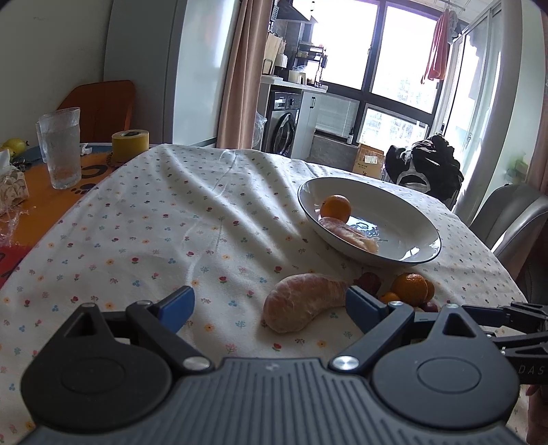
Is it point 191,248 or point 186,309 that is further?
point 191,248

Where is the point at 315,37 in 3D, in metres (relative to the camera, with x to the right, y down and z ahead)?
(0.515, -2.203, 2.303)

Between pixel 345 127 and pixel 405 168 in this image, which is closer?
pixel 405 168

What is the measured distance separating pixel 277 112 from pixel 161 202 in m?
1.588

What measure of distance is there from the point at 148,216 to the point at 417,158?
126.3 cm

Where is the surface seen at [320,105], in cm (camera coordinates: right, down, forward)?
(54.0, -135.7, 253.9)

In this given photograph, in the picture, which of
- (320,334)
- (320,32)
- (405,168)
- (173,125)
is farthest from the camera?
(320,32)

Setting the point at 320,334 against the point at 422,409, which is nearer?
the point at 422,409

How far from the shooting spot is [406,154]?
1.162 meters

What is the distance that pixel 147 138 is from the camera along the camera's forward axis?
45.2cm

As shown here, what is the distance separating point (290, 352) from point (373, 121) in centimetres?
293.5

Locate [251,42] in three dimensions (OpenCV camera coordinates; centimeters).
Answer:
(-9.7, -92.8, 101.9)

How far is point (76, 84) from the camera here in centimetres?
79.6

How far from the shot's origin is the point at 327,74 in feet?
8.144

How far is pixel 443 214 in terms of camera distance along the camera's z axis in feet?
1.538

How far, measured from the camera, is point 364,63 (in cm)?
225.3

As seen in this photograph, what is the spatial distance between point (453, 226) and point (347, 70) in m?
2.684

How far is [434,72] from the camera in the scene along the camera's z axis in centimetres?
148.5

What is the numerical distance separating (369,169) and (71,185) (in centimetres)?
247.1

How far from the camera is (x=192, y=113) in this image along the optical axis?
975mm

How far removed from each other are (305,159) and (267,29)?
181.2cm

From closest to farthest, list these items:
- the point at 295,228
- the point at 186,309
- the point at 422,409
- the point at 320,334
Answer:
1. the point at 422,409
2. the point at 186,309
3. the point at 320,334
4. the point at 295,228

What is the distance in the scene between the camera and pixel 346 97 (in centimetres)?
251.7
